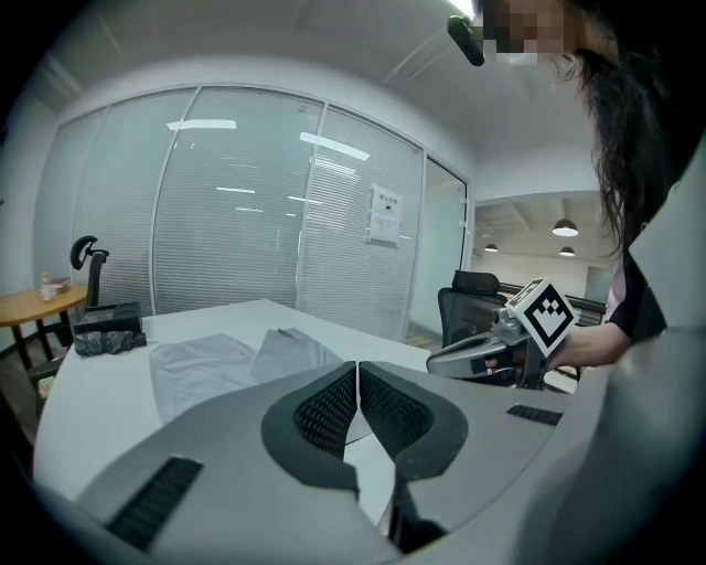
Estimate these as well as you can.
Taking depth into account, the point at (408, 178) and the pants @ (222, 359) are 189.1 cm apart.
Looking through the camera, the pants @ (222, 359) is about 37.1 cm away.
In this image, the depth of the point at (484, 231) is roughly 291.1 cm.
